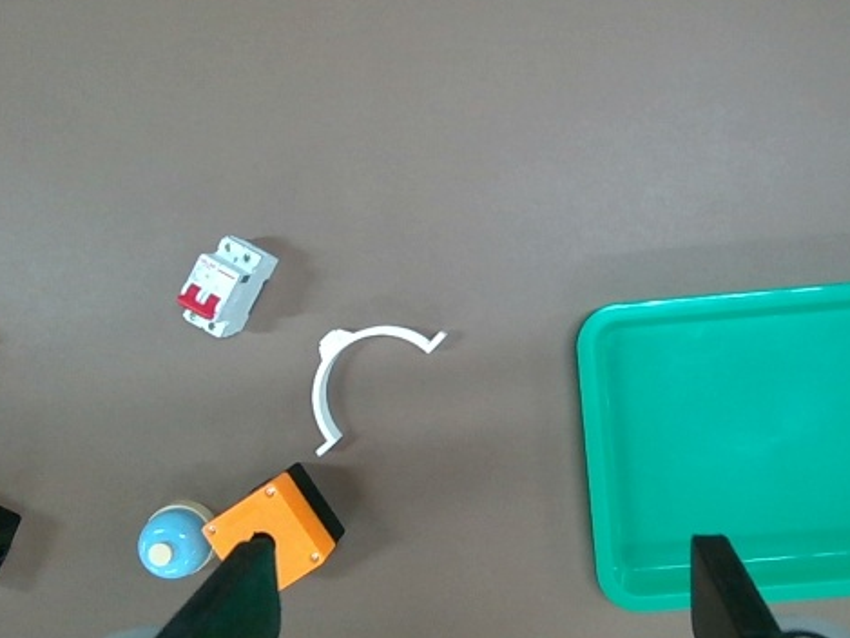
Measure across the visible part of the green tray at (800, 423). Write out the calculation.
Real span ~ 26.4 cm
Opposite edges: (773, 291), (799, 598)
Span in pixels = sqrt((799 - 773)**2 + (598 - 291)**2) = 308 px
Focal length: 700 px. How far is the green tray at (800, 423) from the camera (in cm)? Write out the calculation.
Depth = focal length * real span / span in pixels = 700 * 26.4 / 308 = 60.0 cm
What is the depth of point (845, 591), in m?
0.594
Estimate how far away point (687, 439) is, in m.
0.614
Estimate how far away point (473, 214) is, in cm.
61.2
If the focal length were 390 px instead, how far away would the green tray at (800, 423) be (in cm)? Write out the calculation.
Depth = focal length * real span / span in pixels = 390 * 26.4 / 308 = 33.4 cm
